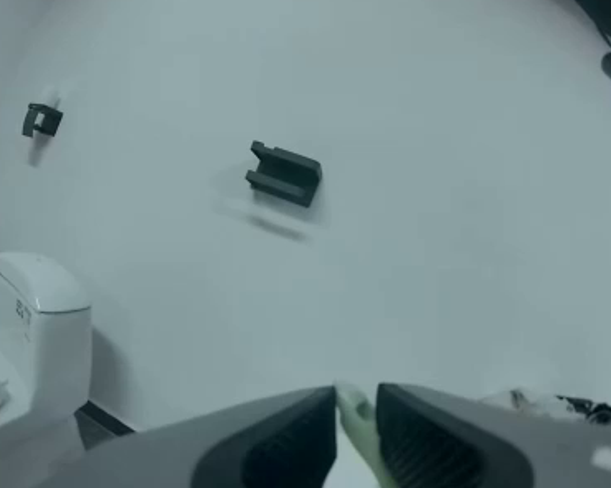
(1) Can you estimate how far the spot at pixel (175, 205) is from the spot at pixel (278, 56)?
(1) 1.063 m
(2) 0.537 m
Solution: (2)
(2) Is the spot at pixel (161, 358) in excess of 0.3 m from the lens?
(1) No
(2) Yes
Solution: (2)
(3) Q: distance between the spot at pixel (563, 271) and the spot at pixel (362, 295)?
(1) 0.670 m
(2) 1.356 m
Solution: (1)
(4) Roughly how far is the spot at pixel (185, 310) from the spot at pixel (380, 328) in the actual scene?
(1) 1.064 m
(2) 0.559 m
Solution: (2)
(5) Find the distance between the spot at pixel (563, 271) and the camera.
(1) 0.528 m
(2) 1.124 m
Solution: (1)
